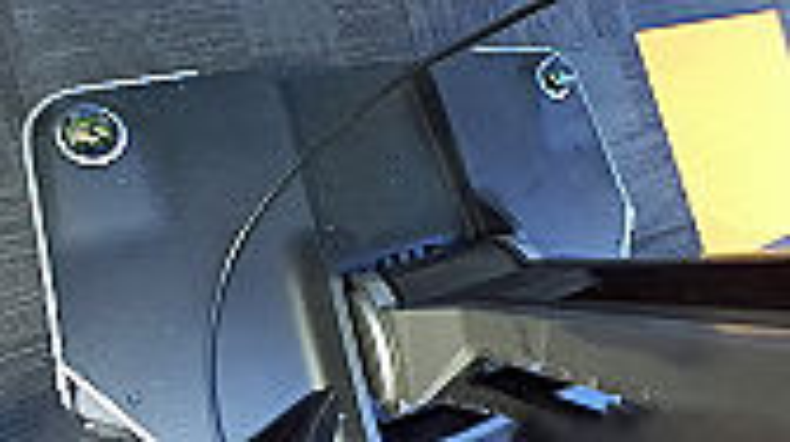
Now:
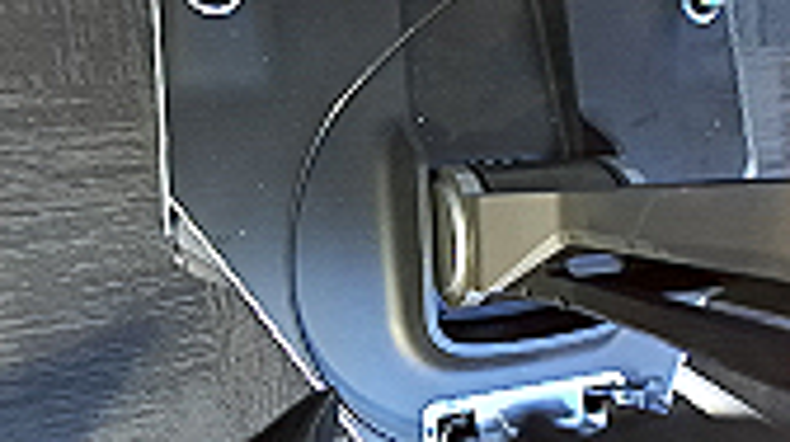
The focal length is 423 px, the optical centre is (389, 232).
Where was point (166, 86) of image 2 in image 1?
[49, 247]
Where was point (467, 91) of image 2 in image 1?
[369, 190]
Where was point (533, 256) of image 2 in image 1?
[450, 369]
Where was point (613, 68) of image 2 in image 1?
[495, 148]
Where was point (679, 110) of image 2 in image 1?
[559, 175]
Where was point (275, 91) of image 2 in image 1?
[172, 229]
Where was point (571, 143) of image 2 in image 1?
[472, 222]
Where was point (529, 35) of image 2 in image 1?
[415, 128]
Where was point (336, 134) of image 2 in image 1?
[243, 259]
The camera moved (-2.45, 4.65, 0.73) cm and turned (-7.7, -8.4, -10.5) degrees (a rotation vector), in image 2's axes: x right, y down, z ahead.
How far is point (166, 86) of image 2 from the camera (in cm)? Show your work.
Same point in image 1: (49, 247)
Lens distortion: small
Corrected for the turn = (49, 247) rotated by (7.7, 8.4, 10.5) degrees = (145, 140)
Shift in y = 140 − 86 = 54 px
Pixels from centre = 140 − 232 = -92 px
Depth = (focal length × move down − pixels from centre × move ahead) / shift = (423 × 4.65 − (-92) × 0.73) / 54 = (1966.95 − (-67.16)) / 54 = 2034.11 / 54 = 37.7 cm
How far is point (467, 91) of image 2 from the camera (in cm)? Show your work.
Same point in image 1: (369, 190)
Lens distortion: small
Corrected for the turn = (369, 190) rotated by (7.7, 8.4, 10.5) degrees = (445, 134)
Shift in y = 134 − 91 = 43 px
Pixels from centre = 134 − 232 = -98 px
Depth = (focal length × move down − pixels from centre × move ahead) / shift = (423 × 4.65 − (-98) × 0.73) / 43 = (1966.95 − (-71.54)) / 43 = 2038.49 / 43 = 47.4 cm
